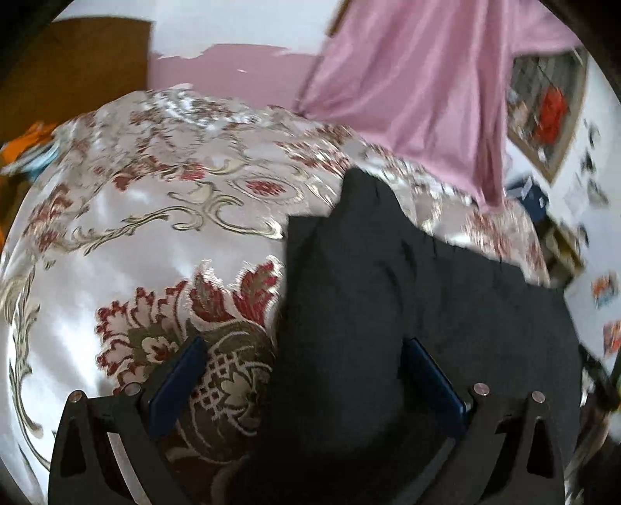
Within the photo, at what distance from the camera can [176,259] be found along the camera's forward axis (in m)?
0.13

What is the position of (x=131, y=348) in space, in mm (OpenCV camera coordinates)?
(-82, 37, 86)

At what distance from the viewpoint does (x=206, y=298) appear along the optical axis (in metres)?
0.12

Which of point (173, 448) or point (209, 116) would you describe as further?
point (209, 116)

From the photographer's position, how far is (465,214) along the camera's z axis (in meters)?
0.46

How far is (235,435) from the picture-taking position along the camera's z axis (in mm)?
79

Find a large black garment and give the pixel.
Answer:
[388, 295]

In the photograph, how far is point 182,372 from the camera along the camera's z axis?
79 millimetres

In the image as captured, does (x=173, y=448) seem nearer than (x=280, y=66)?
Yes

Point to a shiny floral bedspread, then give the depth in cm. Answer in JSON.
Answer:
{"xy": [163, 248], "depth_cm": 13.1}

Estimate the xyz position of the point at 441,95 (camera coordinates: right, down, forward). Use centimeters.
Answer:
(59.6, -77.3, 72.0)

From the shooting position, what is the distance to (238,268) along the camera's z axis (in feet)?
0.46

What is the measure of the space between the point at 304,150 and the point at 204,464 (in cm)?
41.8

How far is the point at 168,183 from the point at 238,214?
0.310 feet

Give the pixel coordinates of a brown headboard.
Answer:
(73,65)

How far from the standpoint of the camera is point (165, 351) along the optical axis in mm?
92

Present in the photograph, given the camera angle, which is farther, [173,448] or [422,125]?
[422,125]

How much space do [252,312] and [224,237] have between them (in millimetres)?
61

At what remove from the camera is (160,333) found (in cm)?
9.7

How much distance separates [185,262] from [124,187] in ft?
0.50
